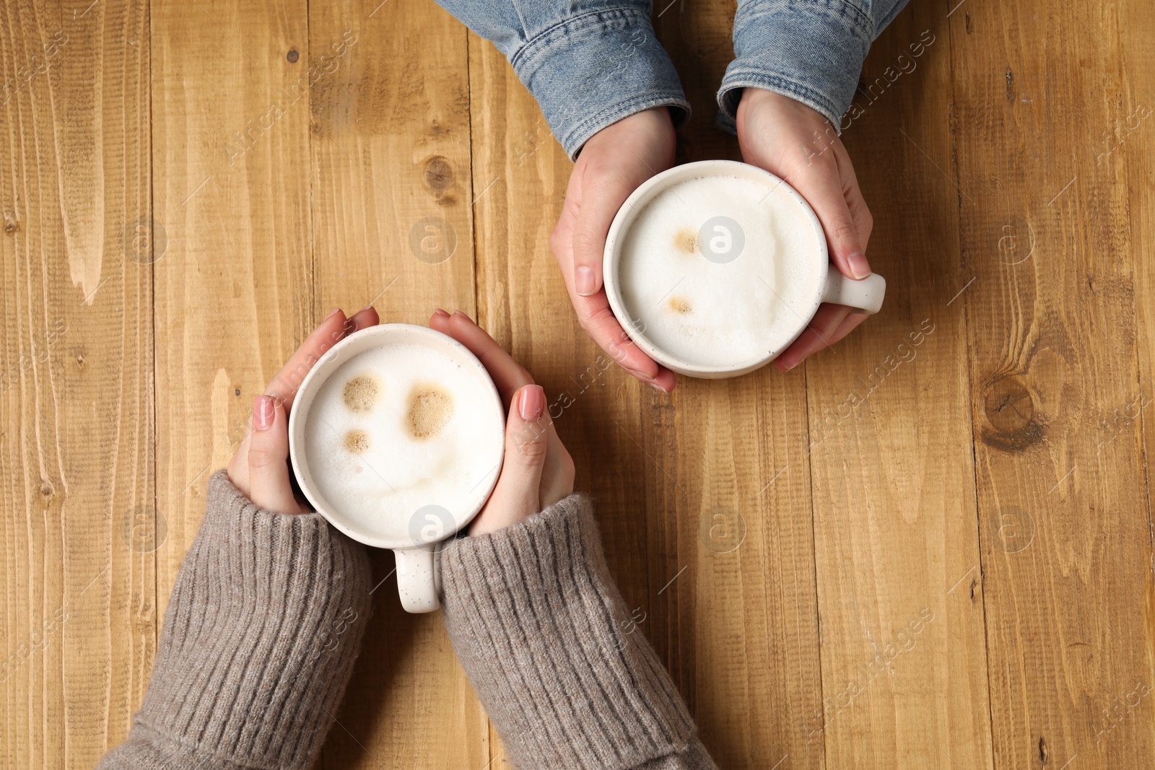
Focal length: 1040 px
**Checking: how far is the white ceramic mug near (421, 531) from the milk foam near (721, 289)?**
7.4 inches

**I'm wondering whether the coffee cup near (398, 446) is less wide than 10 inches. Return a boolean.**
True

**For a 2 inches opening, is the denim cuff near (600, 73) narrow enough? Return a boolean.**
False

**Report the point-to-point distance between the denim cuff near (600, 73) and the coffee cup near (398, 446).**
8.8 inches

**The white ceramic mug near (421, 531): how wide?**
4.1 inches

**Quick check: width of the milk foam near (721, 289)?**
3.9 inches

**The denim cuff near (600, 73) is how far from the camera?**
21.8 inches

